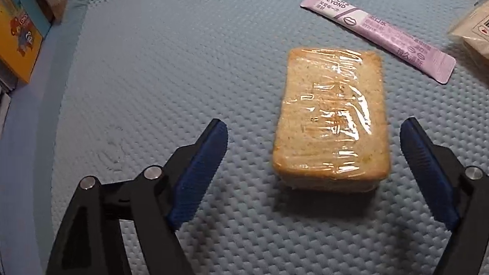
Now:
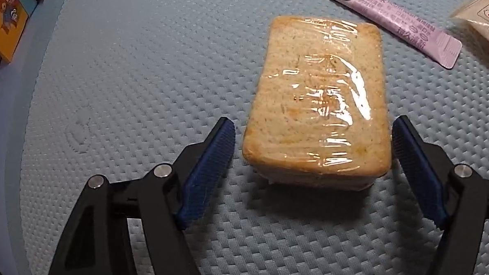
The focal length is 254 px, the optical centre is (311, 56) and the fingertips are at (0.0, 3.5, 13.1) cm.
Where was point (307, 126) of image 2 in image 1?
[322, 141]
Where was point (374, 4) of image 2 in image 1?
[376, 27]
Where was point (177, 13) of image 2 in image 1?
[197, 40]
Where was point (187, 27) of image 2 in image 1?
[208, 54]
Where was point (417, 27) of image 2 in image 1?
[414, 48]
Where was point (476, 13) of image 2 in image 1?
[470, 30]
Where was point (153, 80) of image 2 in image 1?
[180, 104]
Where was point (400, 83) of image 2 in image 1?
[400, 99]
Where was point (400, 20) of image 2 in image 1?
[399, 42]
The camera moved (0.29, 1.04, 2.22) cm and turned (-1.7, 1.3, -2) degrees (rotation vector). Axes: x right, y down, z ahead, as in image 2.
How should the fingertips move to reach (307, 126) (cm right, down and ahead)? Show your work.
In image 1: (322, 141)
Lens distortion: small
Without the rotation = (322, 141) rotated by (1.7, -1.3, 2) degrees = (313, 133)
Parallax in y = 133 - 126 = 7 px, too small to triangulate
Estimated depth ≈ 9.0 cm
Right of the camera = (x - centre x) × depth / focal length = (307 - 311) × 9.0 / 254 = -0.1 cm
Down from the camera = (y - centre y) × depth / focal length = (126 - 56) × 9.0 / 254 = 2.5 cm
Offset = (right, down, depth) - fingertips = (-0.1, 2.5, 9.0) - (0.0, 3.5, 13.1) = (-0.1, -1.0, -4.1) cm
Between the fingers? no
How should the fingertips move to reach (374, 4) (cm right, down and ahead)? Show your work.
In image 1: (376, 27)
Lens distortion: too large to triangulate
Estimated depth ≈ 17.4 cm
Right of the camera ≈ 4.5 cm
Down from the camera ≈ -3.7 cm
Offset = (right, down, depth) - fingertips = (4.5, -3.7, 17.4) - (0.0, 3.5, 13.1) = (4.5, -7.2, 4.3) cm
Between the fingers? no
